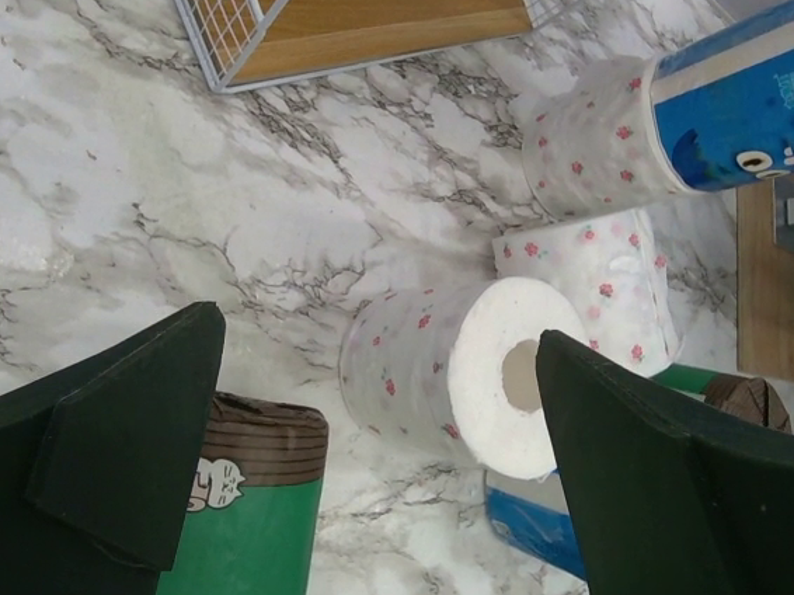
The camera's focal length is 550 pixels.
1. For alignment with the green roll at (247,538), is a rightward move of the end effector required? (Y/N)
N.
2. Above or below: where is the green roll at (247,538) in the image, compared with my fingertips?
Below.
